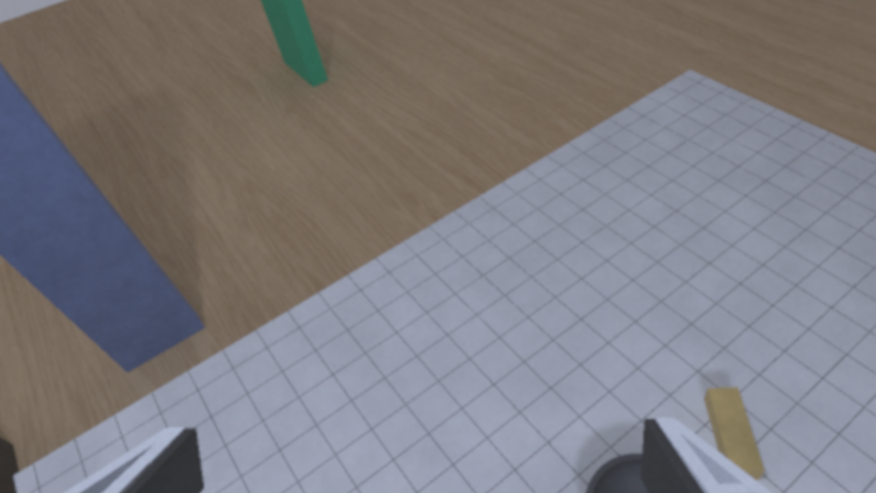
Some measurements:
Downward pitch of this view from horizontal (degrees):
46
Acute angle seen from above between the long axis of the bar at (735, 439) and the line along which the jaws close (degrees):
88
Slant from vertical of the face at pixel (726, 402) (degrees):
90
